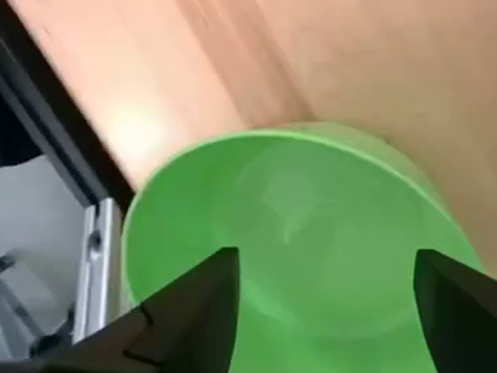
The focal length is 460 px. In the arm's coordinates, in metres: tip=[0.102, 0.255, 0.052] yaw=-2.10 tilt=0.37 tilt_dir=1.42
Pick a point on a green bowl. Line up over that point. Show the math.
Green bowl: at (305, 194)
Spot straight below the gripper: (381, 167)
Gap right in the picture: about -0.027 m
Gap up in the picture: about -0.016 m
Picture right, in the arm's axes = (cos(yaw), sin(yaw)) = (cos(-2.10), sin(-2.10)) = (-0.505, -0.863)
Picture up, in the arm's axes = (-sin(yaw), cos(yaw)) = (0.863, -0.505)
Move = gap right * picture right + gap up * picture up = -0.027 * (-0.505, -0.863) + (-0.016) * (0.863, -0.505) = (0.000, 0.031) m
Goal = tip + move = (0.102, 0.255) + (0.000, 0.031) = (0.102, 0.286) m
Distance to move = sqrt(0.000^2 + 0.031^2) = 0.031 m
Lined up already (within 0.02 m)? 0.031 >= 0.02, so no
